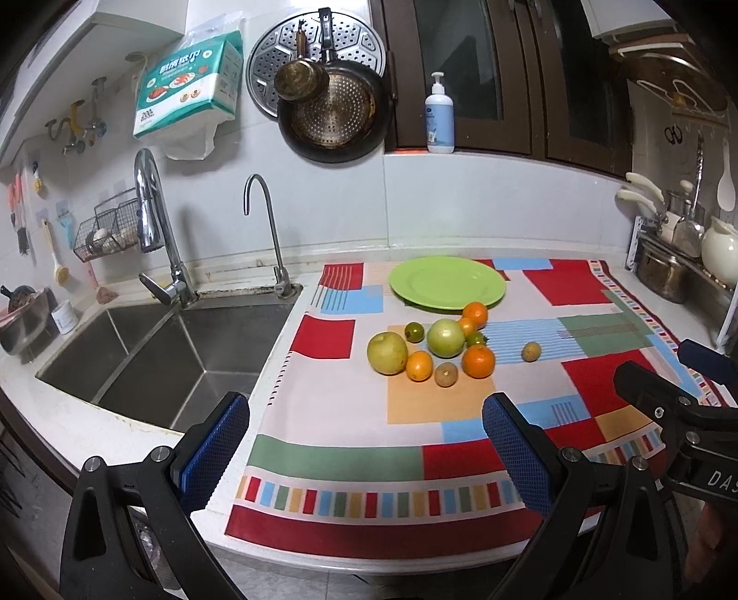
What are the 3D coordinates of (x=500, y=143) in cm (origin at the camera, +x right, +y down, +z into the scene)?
(31.9, -40.4, 52.9)

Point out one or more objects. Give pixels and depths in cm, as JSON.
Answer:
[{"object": "soap bottle", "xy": [439, 123], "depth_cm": 47.2}, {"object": "pale green apple", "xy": [445, 338], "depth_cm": 33.6}, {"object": "green plate", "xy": [446, 283], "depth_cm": 53.0}, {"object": "patchwork cloth", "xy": [332, 402], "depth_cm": 30.8}, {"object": "yellow-green apple", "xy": [386, 353], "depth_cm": 32.2}, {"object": "steel sink", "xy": [152, 356], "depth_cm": 49.5}]

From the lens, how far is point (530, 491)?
0.205 feet

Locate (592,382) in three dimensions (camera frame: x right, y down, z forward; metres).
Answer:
(0.300, 0.091, 0.277)

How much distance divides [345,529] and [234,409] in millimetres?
170

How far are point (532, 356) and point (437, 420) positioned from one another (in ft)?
0.53

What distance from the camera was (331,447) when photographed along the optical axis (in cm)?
25.7

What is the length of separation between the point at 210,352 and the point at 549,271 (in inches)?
33.42

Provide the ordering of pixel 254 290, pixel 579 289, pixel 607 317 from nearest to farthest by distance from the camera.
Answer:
pixel 607 317 → pixel 579 289 → pixel 254 290

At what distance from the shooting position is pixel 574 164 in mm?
518

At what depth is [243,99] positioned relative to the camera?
0.44m

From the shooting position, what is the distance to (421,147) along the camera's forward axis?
557 millimetres

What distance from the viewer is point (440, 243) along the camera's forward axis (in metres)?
0.61

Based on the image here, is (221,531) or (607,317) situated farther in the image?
(607,317)

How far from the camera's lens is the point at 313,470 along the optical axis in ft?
0.77

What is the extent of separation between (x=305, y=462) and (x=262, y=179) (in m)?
0.44

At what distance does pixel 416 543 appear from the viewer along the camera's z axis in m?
0.17

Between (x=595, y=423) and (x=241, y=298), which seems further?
(x=241, y=298)
